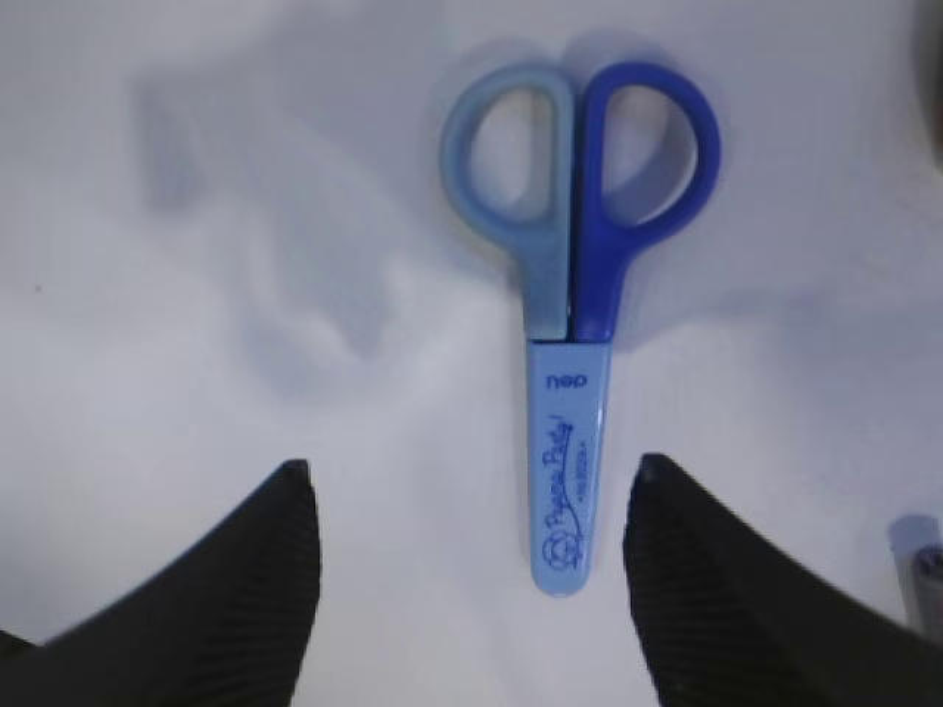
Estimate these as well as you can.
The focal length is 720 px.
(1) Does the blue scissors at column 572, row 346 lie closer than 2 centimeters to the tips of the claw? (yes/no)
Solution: no
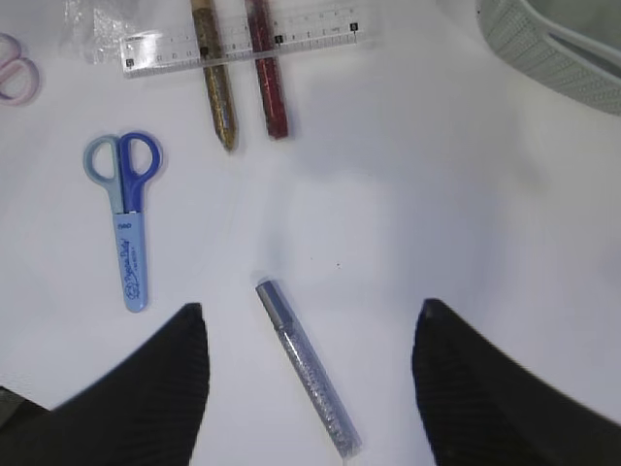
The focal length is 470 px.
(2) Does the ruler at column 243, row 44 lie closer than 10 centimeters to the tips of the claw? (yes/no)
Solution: no
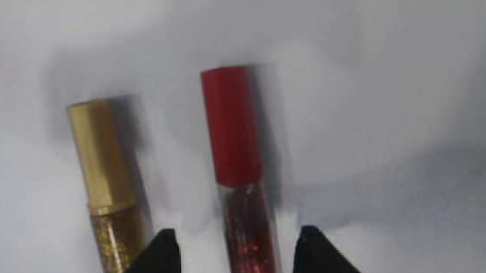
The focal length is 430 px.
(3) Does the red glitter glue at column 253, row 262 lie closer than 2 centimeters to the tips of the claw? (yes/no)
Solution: yes
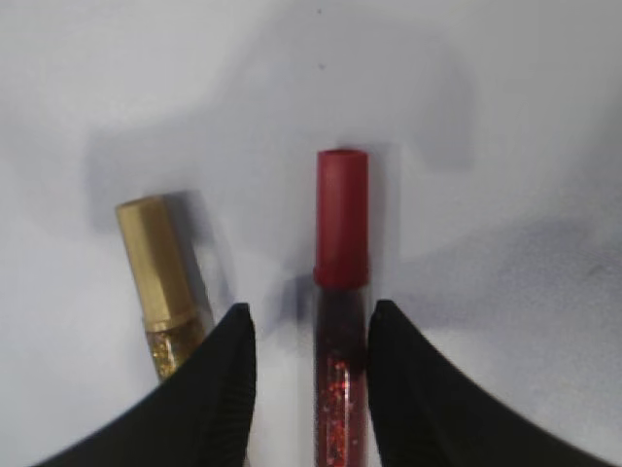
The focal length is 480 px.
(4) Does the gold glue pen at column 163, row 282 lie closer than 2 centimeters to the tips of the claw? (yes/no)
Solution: no
